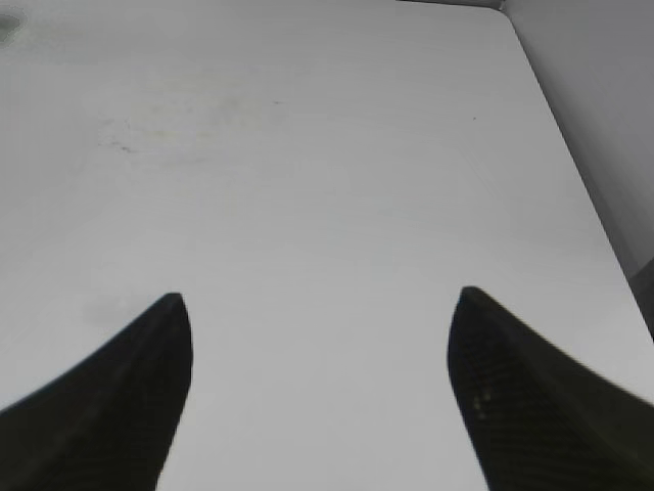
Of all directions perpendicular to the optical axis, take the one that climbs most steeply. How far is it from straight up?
54 degrees
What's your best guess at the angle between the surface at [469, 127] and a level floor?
0 degrees
